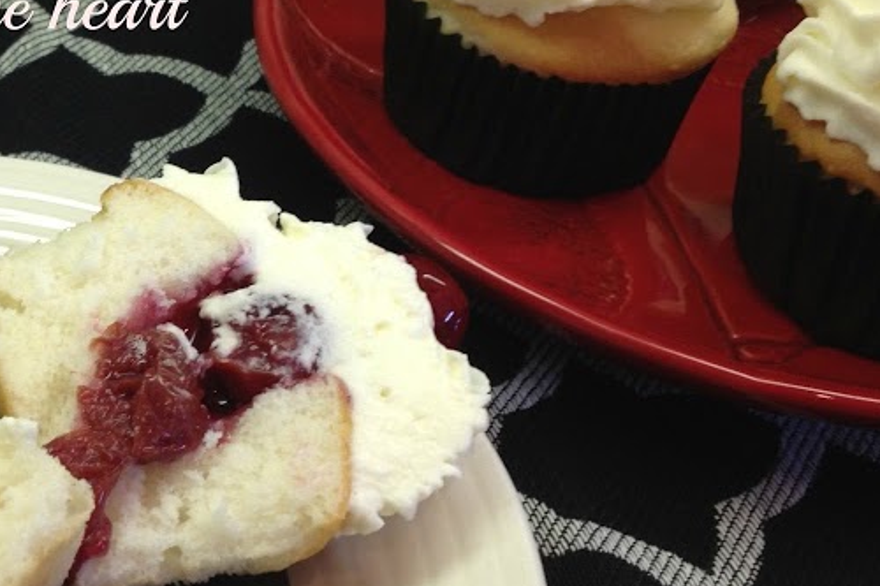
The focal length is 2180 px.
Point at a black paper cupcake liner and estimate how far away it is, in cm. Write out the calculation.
Location: (518, 108)
Endpoints: (384, 62), (659, 159)
Apparent span = sqrt((659 - 384)^2 + (159 - 62)^2) = 292 px
Actual span: about 5.3 cm
Depth = focal length * actual span / apparent span = 2180 * 5.3 / 292 = 39.6 cm
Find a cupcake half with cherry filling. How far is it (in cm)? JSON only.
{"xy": [220, 379], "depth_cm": 31.0}
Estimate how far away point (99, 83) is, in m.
0.437
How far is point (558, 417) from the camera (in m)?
0.363
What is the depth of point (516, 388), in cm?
36.8
